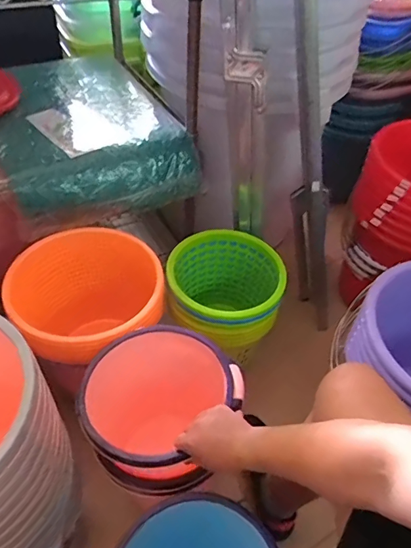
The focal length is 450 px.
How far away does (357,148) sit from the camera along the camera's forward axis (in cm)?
139.5

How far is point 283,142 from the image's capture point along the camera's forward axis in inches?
44.50

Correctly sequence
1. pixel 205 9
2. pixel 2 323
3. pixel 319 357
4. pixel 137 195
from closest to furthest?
pixel 2 323 → pixel 205 9 → pixel 137 195 → pixel 319 357

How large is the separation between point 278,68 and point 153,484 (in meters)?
0.843

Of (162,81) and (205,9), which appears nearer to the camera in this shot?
(205,9)

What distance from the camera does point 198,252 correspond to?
1052 mm

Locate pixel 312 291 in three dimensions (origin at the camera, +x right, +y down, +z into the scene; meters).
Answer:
(0.302, 0.050, 1.267)

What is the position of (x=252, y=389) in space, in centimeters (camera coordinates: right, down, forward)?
(13.6, 33.4, 129.3)

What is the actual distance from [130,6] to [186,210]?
0.587 metres

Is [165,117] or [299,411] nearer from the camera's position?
[165,117]

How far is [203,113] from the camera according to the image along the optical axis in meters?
1.049

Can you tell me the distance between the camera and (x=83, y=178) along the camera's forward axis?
0.938m

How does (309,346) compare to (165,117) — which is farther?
(309,346)

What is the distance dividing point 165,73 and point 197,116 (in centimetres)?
12.6

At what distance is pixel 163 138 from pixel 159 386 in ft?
1.761

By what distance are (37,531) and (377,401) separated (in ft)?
1.564

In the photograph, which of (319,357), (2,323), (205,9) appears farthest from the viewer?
(319,357)

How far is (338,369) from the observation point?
62.1cm

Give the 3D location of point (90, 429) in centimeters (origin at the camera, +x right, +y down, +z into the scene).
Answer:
(-16.1, 22.0, 63.9)

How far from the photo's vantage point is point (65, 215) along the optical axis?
1.056 m

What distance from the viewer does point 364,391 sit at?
22.11 inches

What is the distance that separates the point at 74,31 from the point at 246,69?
76.4cm

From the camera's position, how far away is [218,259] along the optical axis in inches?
41.73
